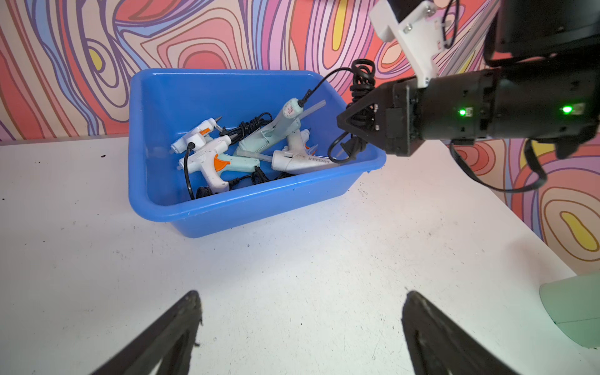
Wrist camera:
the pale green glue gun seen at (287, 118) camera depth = 424 millimeters
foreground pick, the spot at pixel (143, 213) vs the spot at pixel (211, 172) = the spot at pixel (143, 213)
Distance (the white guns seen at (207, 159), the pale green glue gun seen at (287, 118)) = 169 millimeters
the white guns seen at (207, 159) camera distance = 387 millimeters
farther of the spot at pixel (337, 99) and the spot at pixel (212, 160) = the spot at pixel (337, 99)
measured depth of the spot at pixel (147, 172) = 265 millimeters
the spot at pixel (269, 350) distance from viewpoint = 279 millimeters
